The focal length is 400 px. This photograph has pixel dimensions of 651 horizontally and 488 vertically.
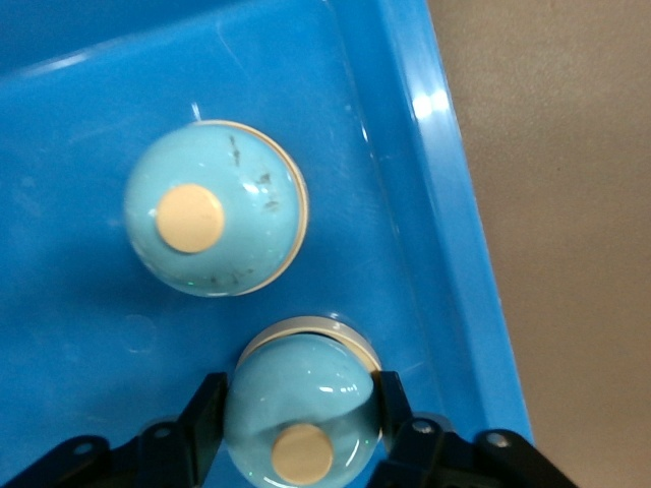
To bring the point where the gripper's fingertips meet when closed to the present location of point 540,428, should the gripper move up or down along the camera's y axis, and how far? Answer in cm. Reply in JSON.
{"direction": "down", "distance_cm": 2.1}

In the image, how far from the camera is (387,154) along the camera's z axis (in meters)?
0.146

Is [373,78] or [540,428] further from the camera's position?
[540,428]

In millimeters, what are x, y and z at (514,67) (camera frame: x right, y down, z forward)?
(72, -69, 151)

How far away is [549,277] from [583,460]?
0.087 m

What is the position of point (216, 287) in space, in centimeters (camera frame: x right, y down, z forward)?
(-3.6, 1.4, 12.8)

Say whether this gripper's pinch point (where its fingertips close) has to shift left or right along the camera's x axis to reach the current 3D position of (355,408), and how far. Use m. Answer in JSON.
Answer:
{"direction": "right", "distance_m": 0.020}

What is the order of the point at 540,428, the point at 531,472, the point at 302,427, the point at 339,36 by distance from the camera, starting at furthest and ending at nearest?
1. the point at 540,428
2. the point at 339,36
3. the point at 302,427
4. the point at 531,472

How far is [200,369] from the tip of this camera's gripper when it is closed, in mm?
44

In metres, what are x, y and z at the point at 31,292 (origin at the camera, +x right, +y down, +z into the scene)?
(-0.122, 0.019, 0.160)

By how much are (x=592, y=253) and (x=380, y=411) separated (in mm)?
109

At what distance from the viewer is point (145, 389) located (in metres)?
0.167

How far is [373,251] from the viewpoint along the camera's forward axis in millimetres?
159

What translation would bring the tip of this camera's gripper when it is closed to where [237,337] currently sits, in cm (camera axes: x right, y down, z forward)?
(-2.7, -2.2, 0.0)

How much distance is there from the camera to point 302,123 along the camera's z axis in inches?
5.96

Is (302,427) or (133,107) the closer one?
(302,427)

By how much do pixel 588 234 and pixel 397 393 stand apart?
0.104 m

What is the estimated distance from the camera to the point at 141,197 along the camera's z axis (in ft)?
0.399

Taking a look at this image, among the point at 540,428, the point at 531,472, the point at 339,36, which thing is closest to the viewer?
the point at 531,472

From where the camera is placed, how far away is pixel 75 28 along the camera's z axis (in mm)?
135

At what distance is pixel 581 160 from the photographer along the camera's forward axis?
0.513 ft

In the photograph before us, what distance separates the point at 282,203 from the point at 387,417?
77 mm

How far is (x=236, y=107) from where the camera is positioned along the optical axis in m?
0.151

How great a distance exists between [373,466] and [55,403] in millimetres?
141

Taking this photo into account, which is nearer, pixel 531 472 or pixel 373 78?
pixel 531 472

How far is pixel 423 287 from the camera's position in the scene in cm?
15.0

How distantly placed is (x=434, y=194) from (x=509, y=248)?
56 mm
